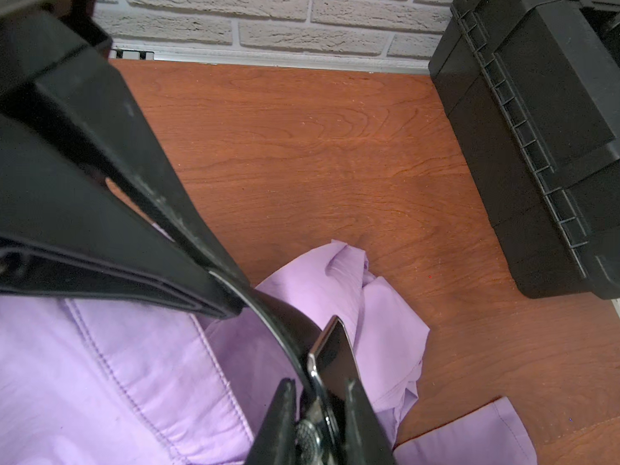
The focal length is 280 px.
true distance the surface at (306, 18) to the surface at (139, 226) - 48.7 cm
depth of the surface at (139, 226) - 8.2 cm
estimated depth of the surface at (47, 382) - 9.9 cm
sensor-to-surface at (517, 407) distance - 31.1 cm
